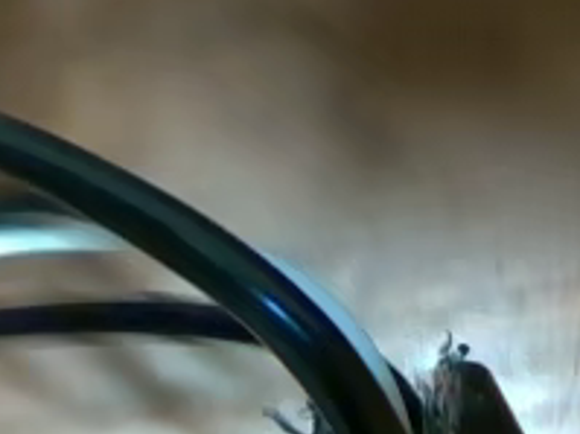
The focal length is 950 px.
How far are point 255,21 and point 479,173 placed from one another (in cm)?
4.3

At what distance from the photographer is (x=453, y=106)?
5.82 inches

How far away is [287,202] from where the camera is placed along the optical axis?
0.510ft

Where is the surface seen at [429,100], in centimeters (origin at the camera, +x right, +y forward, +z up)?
(2.3, 14.8, 1.9)

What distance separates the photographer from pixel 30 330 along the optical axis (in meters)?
0.168

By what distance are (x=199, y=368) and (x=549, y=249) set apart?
0.201 feet

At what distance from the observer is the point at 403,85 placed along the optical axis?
5.85 inches

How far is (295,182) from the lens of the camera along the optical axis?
155mm

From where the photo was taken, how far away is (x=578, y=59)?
0.469 feet

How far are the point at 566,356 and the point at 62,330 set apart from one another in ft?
0.276

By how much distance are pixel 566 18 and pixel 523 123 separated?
0.058ft

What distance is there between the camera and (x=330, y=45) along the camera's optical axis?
0.149 meters

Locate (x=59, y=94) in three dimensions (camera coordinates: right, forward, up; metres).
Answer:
(-0.037, 0.159, 0.020)

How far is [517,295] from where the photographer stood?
15.2 centimetres

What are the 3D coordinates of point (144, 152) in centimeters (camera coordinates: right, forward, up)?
(-2.3, 15.8, 1.1)

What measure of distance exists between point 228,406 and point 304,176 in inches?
1.63

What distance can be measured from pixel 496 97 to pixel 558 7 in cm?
1.7

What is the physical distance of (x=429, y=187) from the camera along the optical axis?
0.151 m
